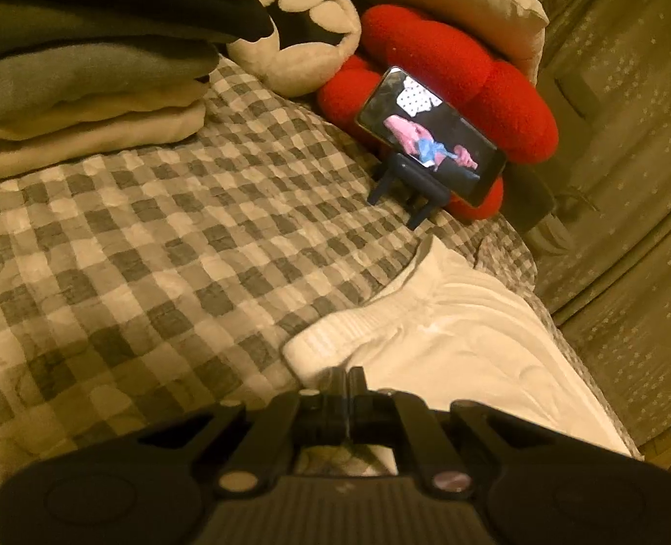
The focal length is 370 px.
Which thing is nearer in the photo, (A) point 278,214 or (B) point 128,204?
(B) point 128,204

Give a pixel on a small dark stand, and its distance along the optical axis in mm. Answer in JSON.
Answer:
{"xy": [407, 180], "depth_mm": 339}

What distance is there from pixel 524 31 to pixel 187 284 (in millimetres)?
459

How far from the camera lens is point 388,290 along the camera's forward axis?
0.258 m

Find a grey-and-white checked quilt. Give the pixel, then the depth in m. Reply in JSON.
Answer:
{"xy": [153, 248], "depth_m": 0.172}

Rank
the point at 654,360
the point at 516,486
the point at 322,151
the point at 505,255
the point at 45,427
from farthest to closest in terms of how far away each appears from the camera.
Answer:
the point at 654,360, the point at 505,255, the point at 322,151, the point at 45,427, the point at 516,486

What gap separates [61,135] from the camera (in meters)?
0.156

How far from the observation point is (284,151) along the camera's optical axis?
0.326 m

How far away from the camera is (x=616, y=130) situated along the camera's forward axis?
1.352 meters

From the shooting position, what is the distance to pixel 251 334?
174mm

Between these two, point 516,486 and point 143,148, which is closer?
point 516,486

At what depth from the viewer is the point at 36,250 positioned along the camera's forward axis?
0.420ft

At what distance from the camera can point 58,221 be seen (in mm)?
145

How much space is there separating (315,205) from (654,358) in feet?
7.086

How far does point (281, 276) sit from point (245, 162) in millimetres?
119

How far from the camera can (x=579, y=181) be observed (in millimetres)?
1528

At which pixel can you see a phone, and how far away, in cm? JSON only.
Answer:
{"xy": [429, 136], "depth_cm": 33.9}

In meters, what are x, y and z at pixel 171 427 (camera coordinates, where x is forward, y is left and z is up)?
(0.080, 0.042, -0.038)

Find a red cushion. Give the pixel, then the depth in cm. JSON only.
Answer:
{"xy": [446, 63], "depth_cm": 37.0}

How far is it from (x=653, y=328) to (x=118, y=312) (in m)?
2.210

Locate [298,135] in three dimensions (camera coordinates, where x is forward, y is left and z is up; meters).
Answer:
(0.347, 0.037, 0.136)
